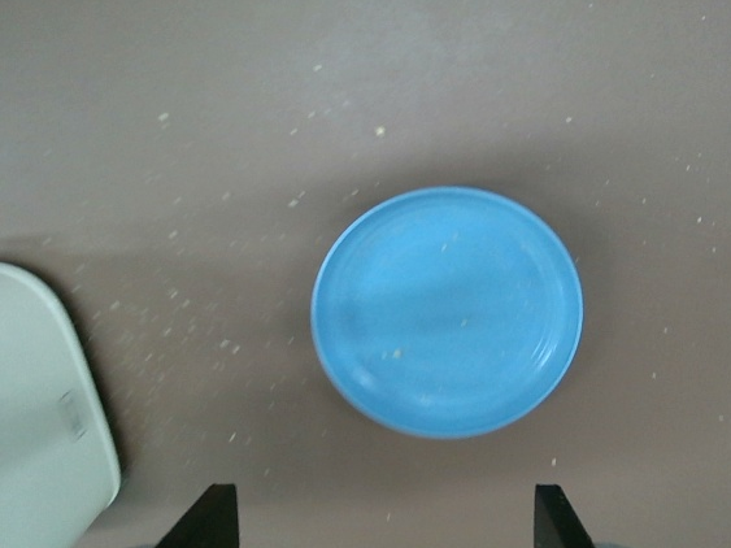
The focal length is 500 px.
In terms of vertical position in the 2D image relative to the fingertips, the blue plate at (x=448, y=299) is further up.
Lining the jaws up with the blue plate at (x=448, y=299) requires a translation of 1.2 in right and 1.8 in up.
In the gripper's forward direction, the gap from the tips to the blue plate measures 8.8 in.
